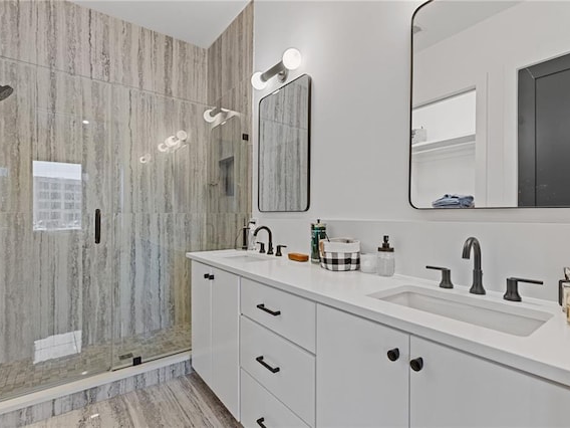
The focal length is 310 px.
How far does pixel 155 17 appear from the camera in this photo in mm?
2558

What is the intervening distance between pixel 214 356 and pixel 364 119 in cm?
147

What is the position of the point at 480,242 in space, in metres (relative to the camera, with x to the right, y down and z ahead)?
(0.67, 0.10, 1.10)

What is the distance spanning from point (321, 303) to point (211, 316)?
94 centimetres

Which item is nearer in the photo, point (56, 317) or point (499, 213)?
point (499, 213)

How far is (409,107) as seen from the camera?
1.33 m

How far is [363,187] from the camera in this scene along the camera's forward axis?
1.53 m

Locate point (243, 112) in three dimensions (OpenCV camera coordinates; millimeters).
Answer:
(-334, -810, 2490)

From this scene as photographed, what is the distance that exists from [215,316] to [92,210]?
1247mm

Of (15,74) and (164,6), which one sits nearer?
(15,74)

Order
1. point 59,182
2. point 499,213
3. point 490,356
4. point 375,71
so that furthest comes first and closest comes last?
point 59,182 → point 375,71 → point 499,213 → point 490,356

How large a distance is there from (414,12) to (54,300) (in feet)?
8.91

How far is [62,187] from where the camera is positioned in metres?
2.14

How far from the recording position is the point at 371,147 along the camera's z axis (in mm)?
1487

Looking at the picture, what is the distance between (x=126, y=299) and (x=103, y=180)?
90cm

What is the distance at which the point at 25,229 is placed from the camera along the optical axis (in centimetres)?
203

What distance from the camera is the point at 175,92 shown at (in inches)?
113

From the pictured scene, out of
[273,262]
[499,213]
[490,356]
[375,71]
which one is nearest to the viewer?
[490,356]

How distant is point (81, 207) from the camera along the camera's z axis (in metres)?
2.17

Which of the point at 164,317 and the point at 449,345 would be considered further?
the point at 164,317

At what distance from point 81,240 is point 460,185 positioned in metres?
2.35

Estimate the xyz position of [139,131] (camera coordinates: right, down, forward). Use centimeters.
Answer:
(-111, -63, 236)

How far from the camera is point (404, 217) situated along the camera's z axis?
1.35 meters
